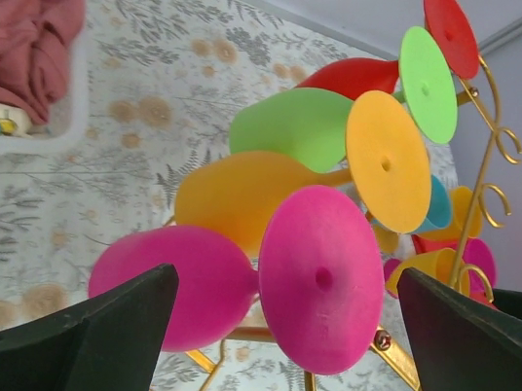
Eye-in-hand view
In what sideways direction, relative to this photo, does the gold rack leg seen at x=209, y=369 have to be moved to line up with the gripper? right
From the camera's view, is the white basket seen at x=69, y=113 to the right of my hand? No.
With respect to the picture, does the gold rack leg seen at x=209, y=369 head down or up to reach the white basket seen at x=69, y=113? up
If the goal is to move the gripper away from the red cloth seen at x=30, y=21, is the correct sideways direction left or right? right
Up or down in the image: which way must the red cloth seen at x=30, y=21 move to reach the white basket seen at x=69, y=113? down
